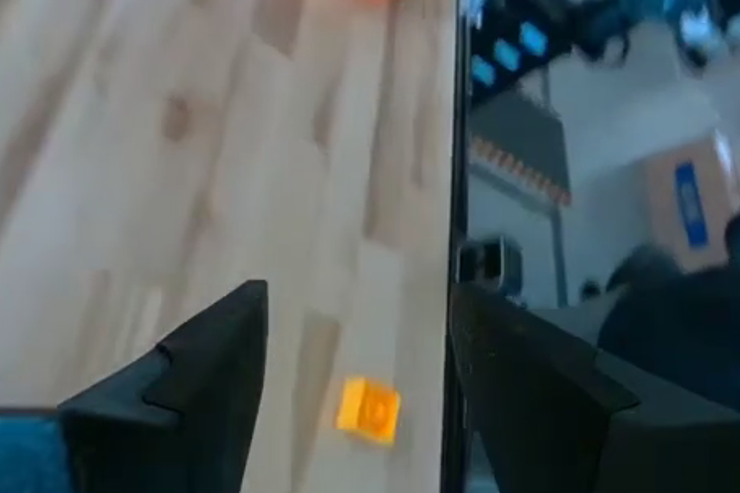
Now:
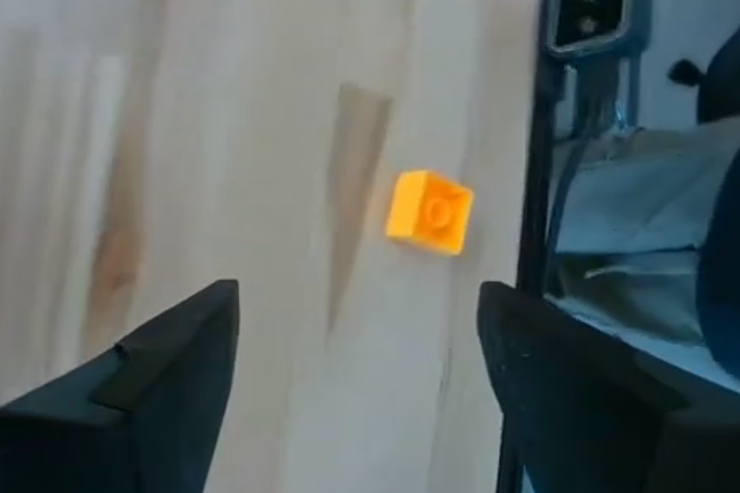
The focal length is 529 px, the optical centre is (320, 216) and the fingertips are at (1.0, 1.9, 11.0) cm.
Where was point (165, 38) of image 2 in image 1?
[190, 277]
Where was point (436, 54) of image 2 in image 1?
[373, 291]
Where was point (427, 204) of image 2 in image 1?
[366, 404]
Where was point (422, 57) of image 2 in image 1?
[362, 294]
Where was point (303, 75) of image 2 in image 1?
[279, 307]
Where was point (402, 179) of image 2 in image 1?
[347, 384]
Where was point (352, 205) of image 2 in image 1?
[311, 407]
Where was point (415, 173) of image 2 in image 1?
[356, 379]
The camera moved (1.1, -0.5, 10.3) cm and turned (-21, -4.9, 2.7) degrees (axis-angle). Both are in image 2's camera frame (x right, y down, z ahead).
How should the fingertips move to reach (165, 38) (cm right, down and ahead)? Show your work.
Same point in image 1: (190, 277)
Lens distortion: small
Corrected for the turn = (190, 277) rotated by (21, 4.9, -2.7) degrees = (233, 86)
Parallax in x = 233 - 165 = 68 px
Pixels from centre = 233 - 320 = -87 px
Depth = (focal length · move right - pixels from centre · move ahead) / parallax = (529 · 1.1 - (-87) · 10.3) / 68 = (581.9 - (-896.1)) / 68 = 1478 / 68 = 21.7 cm
Right of the camera = (x - centre x) · depth / focal length = (165 - 320) · 21.7 / 529 = -6.4 cm
Down from the camera = (y - centre y) · depth / focal length = (38 - 216) · 21.7 / 529 = -7.3 cm
Offset = (right, down, depth) - fingertips = (-6.4, -7.3, 21.7) - (1.0, 1.9, 11.0) = (-7.4, -9.2, 10.7) cm
Would the fingertips close on that exact spot? no
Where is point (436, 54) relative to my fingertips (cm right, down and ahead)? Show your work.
Same point in image 1: (373, 291)
Lens distortion: small
Corrected for the turn = (373, 291) rotated by (21, 4.9, -2.7) degrees = (420, 90)
Parallax in y = 90 - 54 = 36 px
Pixels from centre = 90 - 216 = -126 px
Depth = (focal length · move down - pixels from centre · move ahead) / parallax = (529 · (-0.5) - (-126) · 10.3) / 36 = (-264.5 - (-1297.8)) / 36 = 1033.3 / 36 = 28.7 cm
Right of the camera = (x - centre x) · depth / focal length = (436 - 320) · 28.7 / 529 = 6.3 cm
Down from the camera = (y - centre y) · depth / focal length = (54 - 216) · 28.7 / 529 = -8.8 cm
Offset = (right, down, depth) - fingertips = (6.3, -8.8, 28.7) - (1.0, 1.9, 11.0) = (5.3, -10.7, 17.7) cm
Would the fingertips close on that exact spot? no
